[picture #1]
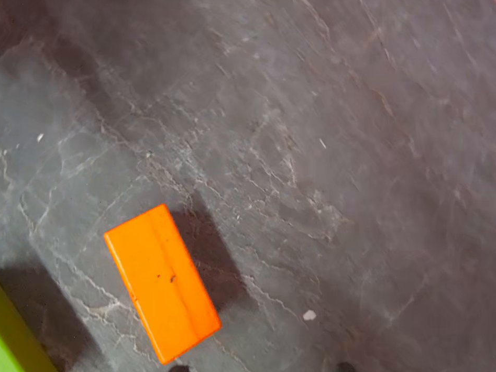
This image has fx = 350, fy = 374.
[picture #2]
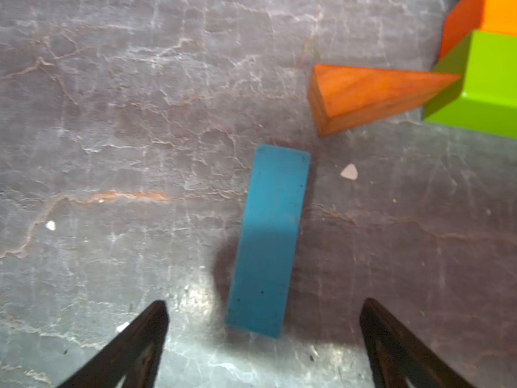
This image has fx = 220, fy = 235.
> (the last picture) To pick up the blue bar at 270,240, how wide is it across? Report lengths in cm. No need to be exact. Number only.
3
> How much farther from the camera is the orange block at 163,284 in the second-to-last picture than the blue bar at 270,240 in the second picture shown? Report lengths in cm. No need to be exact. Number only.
4
